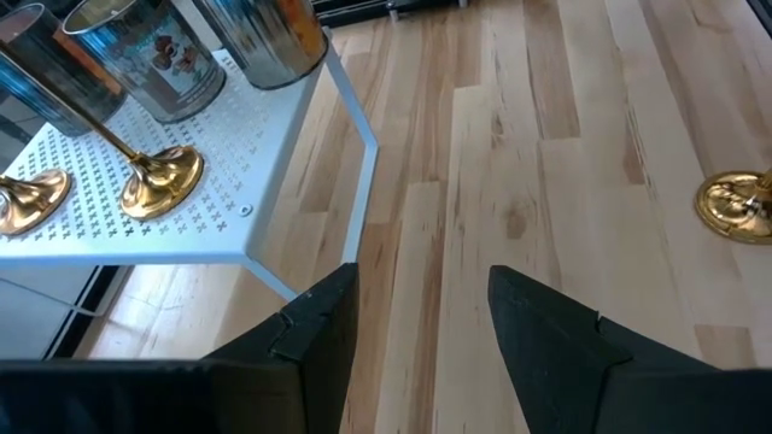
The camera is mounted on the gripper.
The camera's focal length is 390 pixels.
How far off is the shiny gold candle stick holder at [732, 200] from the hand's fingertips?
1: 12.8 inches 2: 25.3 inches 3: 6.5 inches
1: 12.8 inches

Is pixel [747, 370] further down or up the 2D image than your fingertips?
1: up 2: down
2: down

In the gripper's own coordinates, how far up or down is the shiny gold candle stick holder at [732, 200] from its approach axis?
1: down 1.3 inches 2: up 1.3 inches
1: down 1.3 inches

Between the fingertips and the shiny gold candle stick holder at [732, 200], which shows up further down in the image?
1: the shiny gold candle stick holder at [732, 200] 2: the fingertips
2: the fingertips

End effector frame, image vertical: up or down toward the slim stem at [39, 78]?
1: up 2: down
1: up

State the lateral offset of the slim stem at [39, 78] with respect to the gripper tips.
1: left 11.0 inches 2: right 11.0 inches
1: left 11.0 inches

